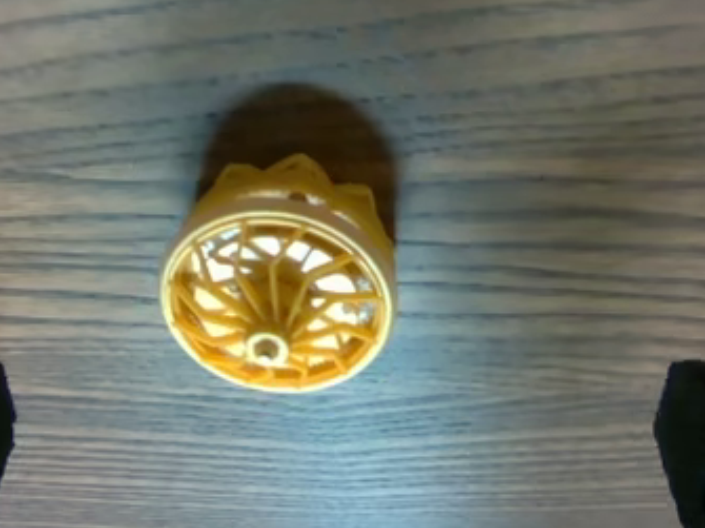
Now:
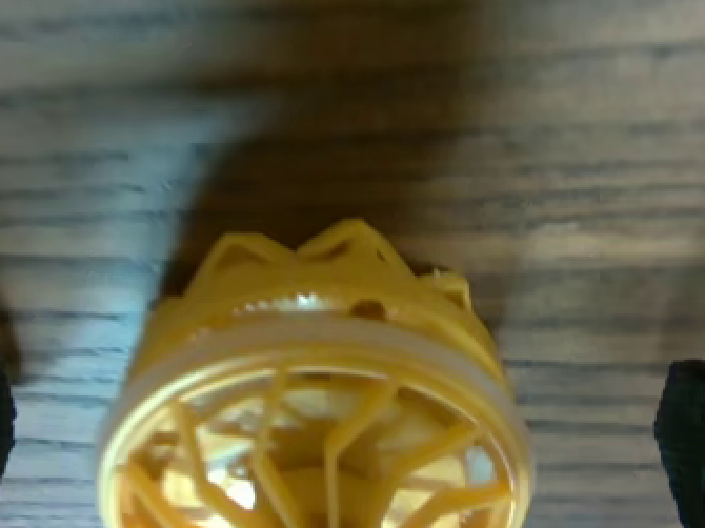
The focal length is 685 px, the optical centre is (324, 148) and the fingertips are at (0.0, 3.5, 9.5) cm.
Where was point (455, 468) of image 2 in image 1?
[345, 281]
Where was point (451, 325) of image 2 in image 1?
[343, 206]
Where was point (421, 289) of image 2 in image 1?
[332, 190]
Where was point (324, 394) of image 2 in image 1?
[269, 239]
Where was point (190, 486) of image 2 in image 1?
[206, 293]
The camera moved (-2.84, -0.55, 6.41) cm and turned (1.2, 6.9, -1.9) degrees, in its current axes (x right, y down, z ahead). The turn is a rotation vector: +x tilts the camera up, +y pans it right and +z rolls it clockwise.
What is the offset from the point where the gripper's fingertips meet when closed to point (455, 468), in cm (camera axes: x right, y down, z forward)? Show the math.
Same point in image 1: (345, 281)
Lens distortion: small
Without the rotation = (345, 281) rotated by (-1.2, -6.9, 1.9) degrees = (258, 296)
Disparity in x = 258 - 455 = -197 px
Pixels from centre = 258 - 324 = -66 px
Depth = (focal length * move right - pixels from centre * move ahead) / disparity = (685 * (-2.84) - (-66) * 6.41) / (-197) = (-1945.4 - (-423.06)) / (-197) = -1522.34 / (-197) = 7.7 cm
Right of the camera = (x - centre x) * depth / focal length = (455 - 324) * 7.7 / 685 = 1.5 cm
Down from the camera = (y - centre y) * depth / focal length = (468 - 148) * 7.7 / 685 = 3.6 cm
Offset = (right, down, depth) - fingertips = (1.5, 3.6, 7.7) - (0.0, 3.5, 9.5) = (1.5, 0.1, -1.8) cm
Would closing now pinch that exact spot? yes
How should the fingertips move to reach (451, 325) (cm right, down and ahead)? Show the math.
Same point in image 1: (343, 206)
Lens distortion: small
Without the rotation = (343, 206) rotated by (-1.2, -6.9, 1.9) degrees = (258, 220)
Disparity in x = 258 - 451 = -193 px
Pixels from centre = 258 - 324 = -66 px
Depth = (focal length * move right - pixels from centre * move ahead) / disparity = (685 * (-2.84) - (-66) * 6.41) / (-193) = (-1945.4 - (-423.06)) / (-193) = -1522.34 / (-193) = 7.9 cm
Right of the camera = (x - centre x) * depth / focal length = (451 - 324) * 7.9 / 685 = 1.5 cm
Down from the camera = (y - centre y) * depth / focal length = (325 - 148) * 7.9 / 685 = 2.0 cm
Offset = (right, down, depth) - fingertips = (1.5, 2.0, 7.9) - (0.0, 3.5, 9.5) = (1.5, -1.5, -1.6) cm
Would closing now pinch that exact spot? no
